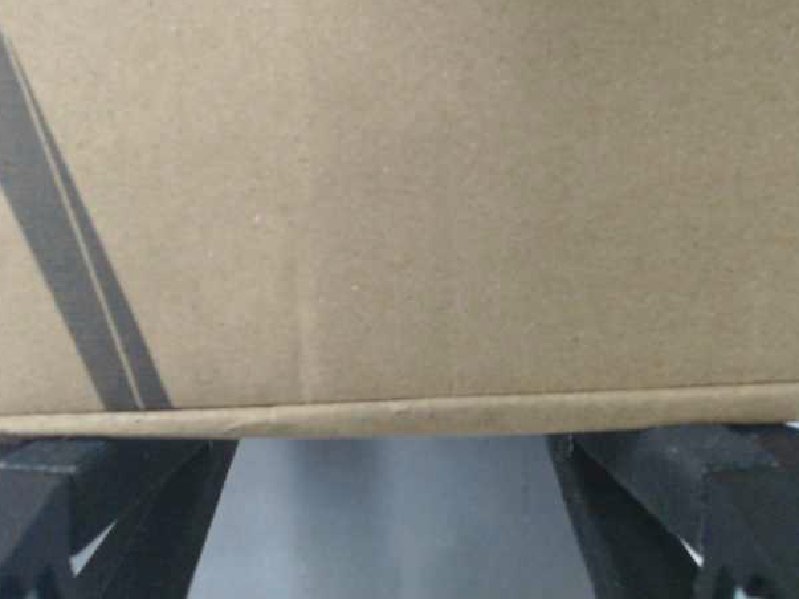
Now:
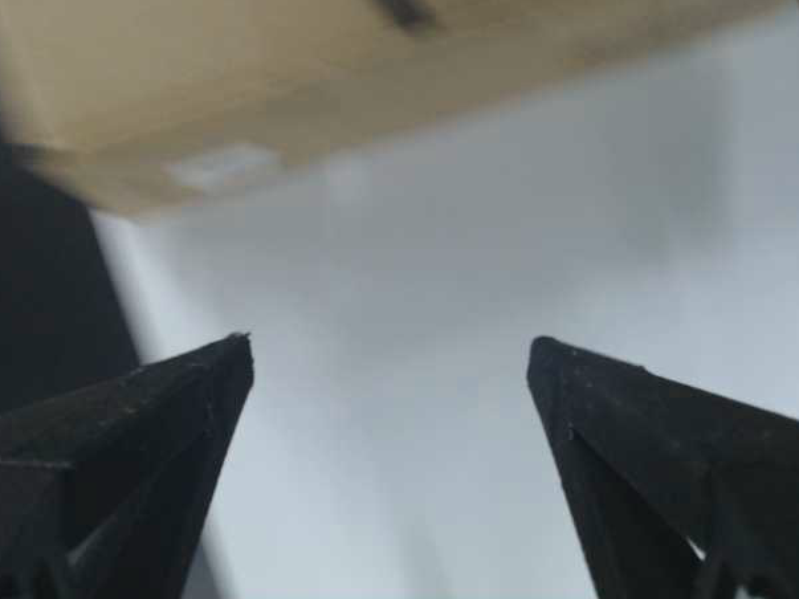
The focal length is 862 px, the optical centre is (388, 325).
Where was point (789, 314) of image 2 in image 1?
out of view
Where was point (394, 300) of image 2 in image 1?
out of view
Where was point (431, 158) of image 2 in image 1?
out of view
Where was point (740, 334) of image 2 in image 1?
out of view
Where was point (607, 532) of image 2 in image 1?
on the gripper
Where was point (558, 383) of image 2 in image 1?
on the gripper
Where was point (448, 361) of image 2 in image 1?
out of view
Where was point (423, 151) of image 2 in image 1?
out of view
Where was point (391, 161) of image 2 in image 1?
out of view
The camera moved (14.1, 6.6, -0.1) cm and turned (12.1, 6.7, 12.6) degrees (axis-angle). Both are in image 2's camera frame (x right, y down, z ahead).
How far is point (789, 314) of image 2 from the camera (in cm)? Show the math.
Match in image 1: out of view, so can't triangulate
Depth ≈ 28.3 cm
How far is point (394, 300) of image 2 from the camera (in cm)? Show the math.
Match in image 1: out of view, so can't triangulate
Depth ≈ 28.1 cm
